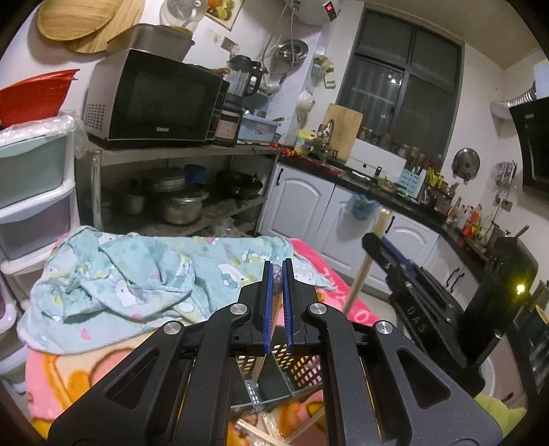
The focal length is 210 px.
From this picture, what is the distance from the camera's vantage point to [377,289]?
1.380 metres

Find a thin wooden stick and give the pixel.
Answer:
(258, 368)

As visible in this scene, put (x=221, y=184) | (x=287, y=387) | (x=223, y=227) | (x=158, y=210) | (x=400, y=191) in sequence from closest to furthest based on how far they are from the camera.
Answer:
(x=287, y=387)
(x=158, y=210)
(x=223, y=227)
(x=221, y=184)
(x=400, y=191)

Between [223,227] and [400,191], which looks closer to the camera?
[223,227]

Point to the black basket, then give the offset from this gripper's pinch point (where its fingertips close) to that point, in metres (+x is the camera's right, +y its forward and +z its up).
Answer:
[302, 363], offset (0.043, 0.135, -0.186)

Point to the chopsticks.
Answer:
[360,274]

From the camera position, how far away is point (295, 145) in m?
1.794

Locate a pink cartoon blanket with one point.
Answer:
(51, 374)

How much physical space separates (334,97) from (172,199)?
161.8 centimetres

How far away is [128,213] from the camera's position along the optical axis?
754 millimetres

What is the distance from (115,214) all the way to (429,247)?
5.819 ft

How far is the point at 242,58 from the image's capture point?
0.746 metres

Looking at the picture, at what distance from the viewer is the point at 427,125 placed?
140.8 cm

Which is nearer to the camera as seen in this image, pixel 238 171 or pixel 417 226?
pixel 417 226

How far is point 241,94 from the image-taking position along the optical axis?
836 millimetres

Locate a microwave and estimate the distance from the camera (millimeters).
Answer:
(151, 103), 456 millimeters

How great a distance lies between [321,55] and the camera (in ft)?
4.580

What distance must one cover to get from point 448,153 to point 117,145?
7.208 feet

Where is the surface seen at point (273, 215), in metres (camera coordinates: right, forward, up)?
(-0.005, 1.554, 0.026)

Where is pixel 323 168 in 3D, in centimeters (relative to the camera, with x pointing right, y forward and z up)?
(32.1, 131.9, 32.6)

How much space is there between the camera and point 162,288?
0.327 meters

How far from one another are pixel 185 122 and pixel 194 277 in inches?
19.66

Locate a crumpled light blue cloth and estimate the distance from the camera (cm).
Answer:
[137, 274], 33.7 cm
